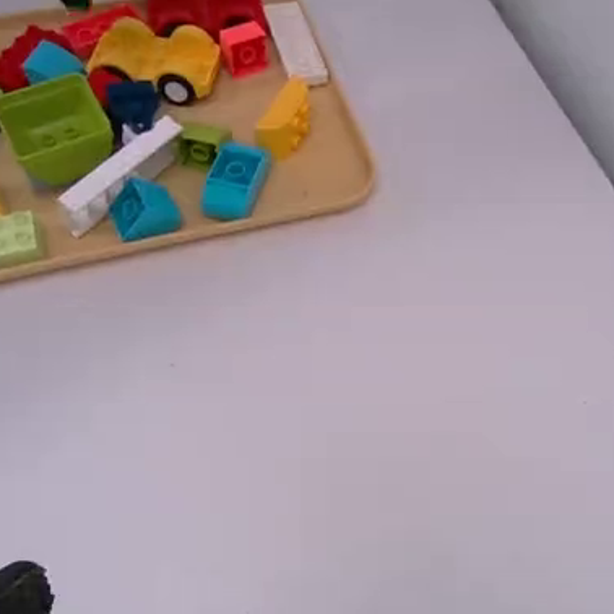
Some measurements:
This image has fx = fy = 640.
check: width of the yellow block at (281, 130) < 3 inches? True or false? True.
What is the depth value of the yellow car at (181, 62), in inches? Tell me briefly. The yellow car at (181, 62) lies at roughly 19.2 inches from the camera.
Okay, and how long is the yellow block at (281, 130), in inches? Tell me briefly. The estimated length of the yellow block at (281, 130) is 2.1 inches.
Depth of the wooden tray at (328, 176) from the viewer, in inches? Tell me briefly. The wooden tray at (328, 176) appears at a camera distance of 18.6 inches.
